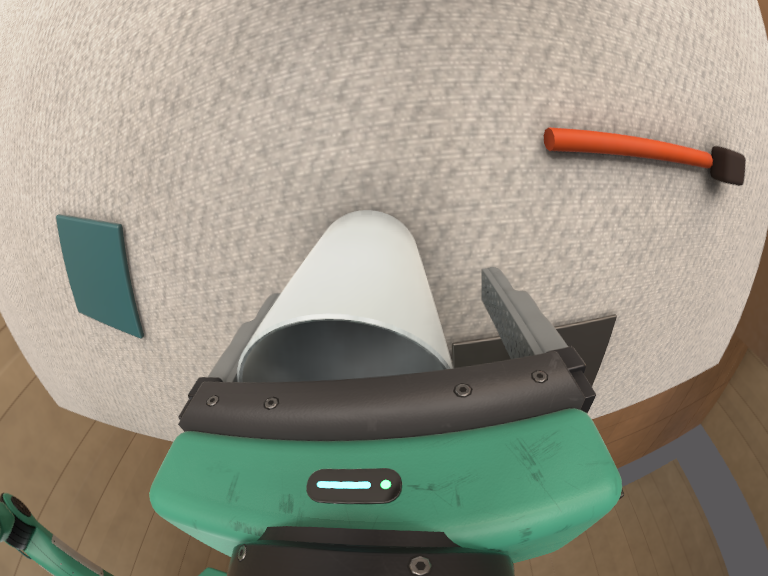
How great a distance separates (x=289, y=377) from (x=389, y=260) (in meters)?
0.070

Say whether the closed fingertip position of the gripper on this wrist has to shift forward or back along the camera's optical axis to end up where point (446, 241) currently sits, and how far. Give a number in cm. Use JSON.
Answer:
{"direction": "forward", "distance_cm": 3.7}

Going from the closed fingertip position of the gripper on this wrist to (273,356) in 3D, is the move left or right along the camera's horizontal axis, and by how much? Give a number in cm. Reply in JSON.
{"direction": "left", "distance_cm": 4.7}

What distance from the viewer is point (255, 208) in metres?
0.191

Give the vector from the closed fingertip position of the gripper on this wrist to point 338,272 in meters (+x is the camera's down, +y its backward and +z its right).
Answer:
(-0.010, 0.065, -0.015)

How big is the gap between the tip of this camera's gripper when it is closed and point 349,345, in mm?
37

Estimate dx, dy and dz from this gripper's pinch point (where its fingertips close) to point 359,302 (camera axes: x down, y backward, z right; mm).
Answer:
(0, 83, -6)

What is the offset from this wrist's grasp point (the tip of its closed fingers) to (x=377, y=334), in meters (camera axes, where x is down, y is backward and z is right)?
(0.025, -0.020, -0.003)

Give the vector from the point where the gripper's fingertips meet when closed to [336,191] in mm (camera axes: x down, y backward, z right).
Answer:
(-68, -21, -30)

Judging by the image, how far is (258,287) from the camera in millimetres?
221

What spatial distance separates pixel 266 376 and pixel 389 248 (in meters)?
0.076

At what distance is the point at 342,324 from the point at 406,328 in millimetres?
116

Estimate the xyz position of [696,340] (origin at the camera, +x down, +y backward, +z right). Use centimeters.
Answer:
(7.5, -25.2, 44.8)

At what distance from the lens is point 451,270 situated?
212mm

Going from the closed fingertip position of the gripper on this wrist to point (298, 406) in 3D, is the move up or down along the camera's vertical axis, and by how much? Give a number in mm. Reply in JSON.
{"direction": "down", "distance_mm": 26}

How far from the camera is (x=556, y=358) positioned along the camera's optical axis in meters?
0.071

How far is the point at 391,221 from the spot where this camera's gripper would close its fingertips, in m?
0.047

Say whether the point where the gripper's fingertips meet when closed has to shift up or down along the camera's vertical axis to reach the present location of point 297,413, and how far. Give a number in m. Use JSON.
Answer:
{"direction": "down", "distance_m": 0.027}

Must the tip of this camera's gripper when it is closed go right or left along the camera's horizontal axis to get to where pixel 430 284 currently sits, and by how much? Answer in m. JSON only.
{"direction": "right", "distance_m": 0.035}

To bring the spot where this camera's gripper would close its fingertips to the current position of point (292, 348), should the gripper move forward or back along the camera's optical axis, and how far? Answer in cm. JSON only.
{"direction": "back", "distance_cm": 2.5}
